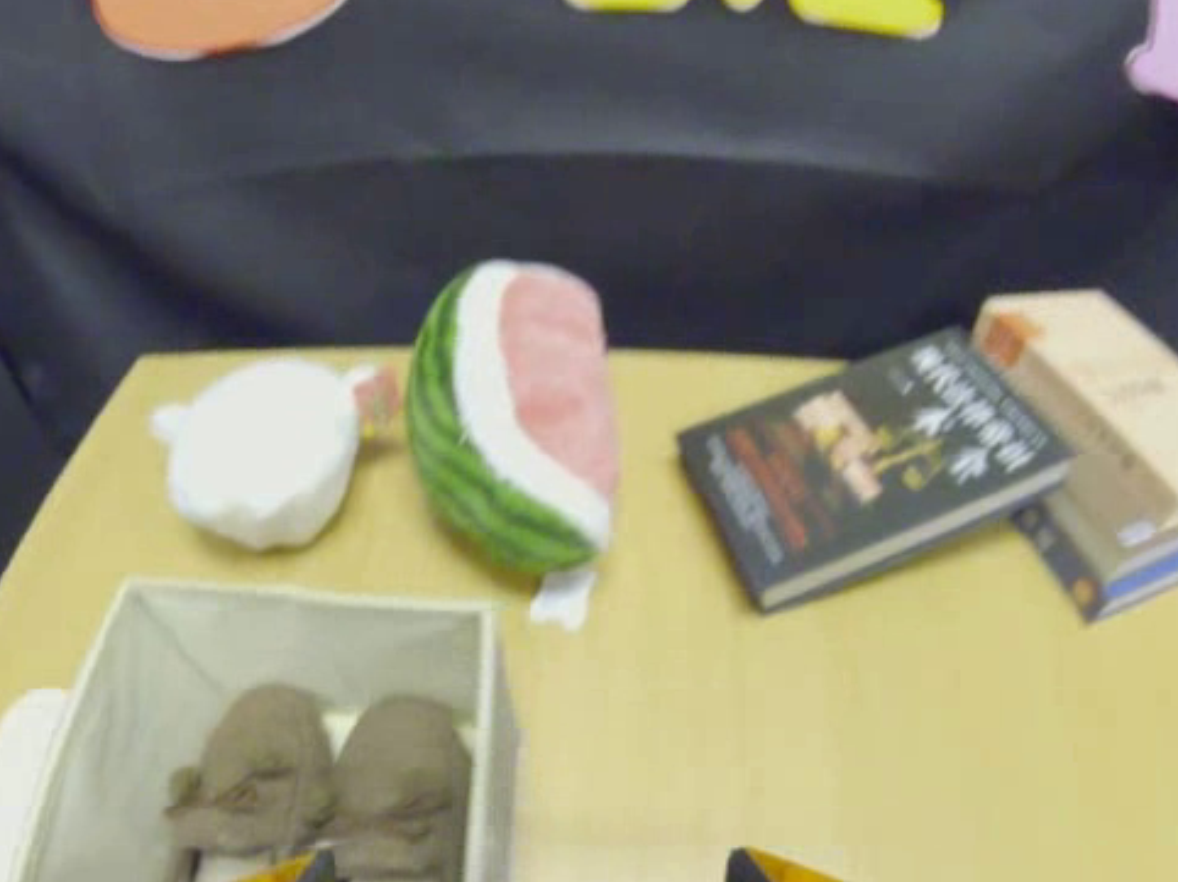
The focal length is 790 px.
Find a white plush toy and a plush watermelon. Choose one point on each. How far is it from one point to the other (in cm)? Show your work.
White plush toy: pixel (265, 436), depth ≈ 52.1 cm
Plush watermelon: pixel (514, 406), depth ≈ 50.0 cm
Difference across the image ≈ 17.6 cm
Depth difference = 52.1 - 50.0 = 2.1 cm
Straight-line distance = sqrt(difference across the image^2 + depth difference^2) = sqrt(17.6^2 + 2.1^2) = 17.7 cm
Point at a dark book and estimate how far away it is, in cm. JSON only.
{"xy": [861, 467], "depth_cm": 53.4}
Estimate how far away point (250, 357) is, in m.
0.787
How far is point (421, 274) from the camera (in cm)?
77.8
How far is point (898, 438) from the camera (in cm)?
53.9
